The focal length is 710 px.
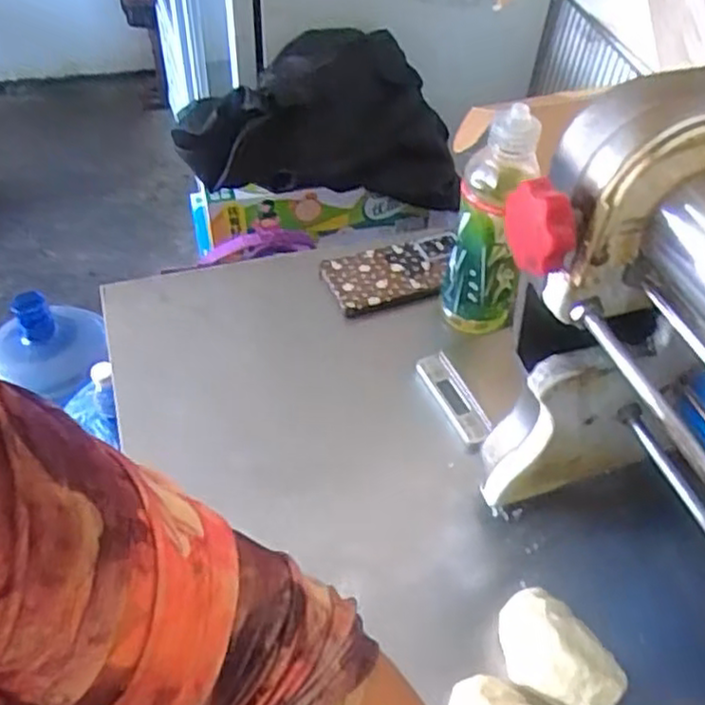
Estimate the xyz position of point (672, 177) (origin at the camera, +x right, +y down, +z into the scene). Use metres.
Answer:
(0.150, -0.082, 0.333)

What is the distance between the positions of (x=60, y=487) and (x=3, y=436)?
2.5 centimetres

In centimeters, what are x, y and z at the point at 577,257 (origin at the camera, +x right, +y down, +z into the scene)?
(11.6, -4.9, 36.6)

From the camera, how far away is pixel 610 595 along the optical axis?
0.555m

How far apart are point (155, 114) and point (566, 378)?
90.14 inches

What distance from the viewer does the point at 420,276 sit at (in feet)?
2.506

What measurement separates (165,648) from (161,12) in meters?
2.051

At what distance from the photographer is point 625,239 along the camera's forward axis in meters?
0.356

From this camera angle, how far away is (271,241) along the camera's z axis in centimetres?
96.9

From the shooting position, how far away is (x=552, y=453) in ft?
1.716

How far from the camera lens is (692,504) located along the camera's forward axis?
45.7 cm

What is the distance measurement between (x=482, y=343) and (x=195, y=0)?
1100 millimetres

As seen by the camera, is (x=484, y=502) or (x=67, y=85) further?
(x=67, y=85)

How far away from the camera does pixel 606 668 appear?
18.71 inches

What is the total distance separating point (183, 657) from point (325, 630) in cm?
6.7

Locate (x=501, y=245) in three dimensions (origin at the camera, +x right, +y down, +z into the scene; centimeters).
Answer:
(13.5, -9.7, 64.3)

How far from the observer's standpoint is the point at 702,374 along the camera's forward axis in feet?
1.577

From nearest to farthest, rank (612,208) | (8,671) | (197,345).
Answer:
(8,671)
(612,208)
(197,345)

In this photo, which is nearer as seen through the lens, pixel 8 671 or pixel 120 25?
pixel 8 671

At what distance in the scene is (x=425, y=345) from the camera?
709 mm

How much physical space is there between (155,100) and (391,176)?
161.9 centimetres

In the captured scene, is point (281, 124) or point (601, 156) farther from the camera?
point (281, 124)

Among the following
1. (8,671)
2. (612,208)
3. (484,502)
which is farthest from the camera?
(484,502)
